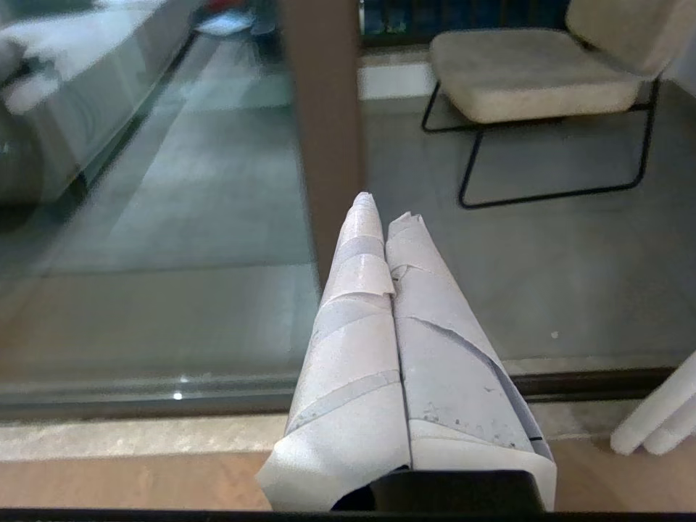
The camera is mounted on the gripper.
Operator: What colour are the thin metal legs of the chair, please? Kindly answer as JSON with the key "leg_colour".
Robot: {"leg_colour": "black"}
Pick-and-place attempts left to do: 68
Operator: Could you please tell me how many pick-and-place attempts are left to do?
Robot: There are 68 pick-and-place attempts left to do.
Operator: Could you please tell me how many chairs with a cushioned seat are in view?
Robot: There is one chair with a cushioned seat in view.
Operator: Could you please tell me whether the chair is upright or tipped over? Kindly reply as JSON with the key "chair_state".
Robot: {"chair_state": "upright"}
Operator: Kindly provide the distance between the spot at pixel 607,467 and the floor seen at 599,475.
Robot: roughly 2.8 cm
